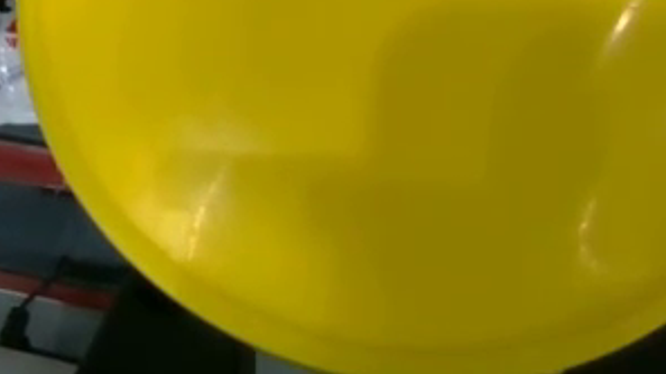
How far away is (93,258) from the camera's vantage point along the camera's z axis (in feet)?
3.42

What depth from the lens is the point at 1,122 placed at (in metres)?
0.64

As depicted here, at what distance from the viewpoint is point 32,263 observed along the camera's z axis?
1.04 meters

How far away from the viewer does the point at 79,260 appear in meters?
1.03
